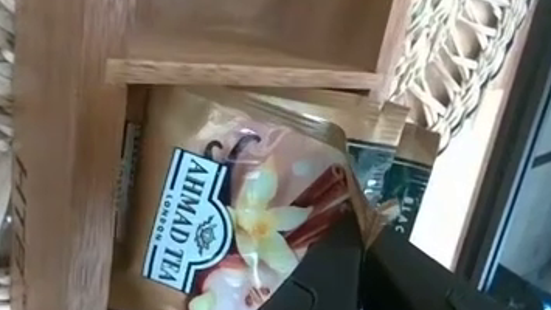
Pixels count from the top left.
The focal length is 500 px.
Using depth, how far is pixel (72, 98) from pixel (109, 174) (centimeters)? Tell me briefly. Just about 1.5 cm.
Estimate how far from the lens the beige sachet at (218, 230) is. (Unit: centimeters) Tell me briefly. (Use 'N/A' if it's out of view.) About 11.3 cm.
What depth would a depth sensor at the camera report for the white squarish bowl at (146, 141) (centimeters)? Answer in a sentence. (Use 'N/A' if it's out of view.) N/A
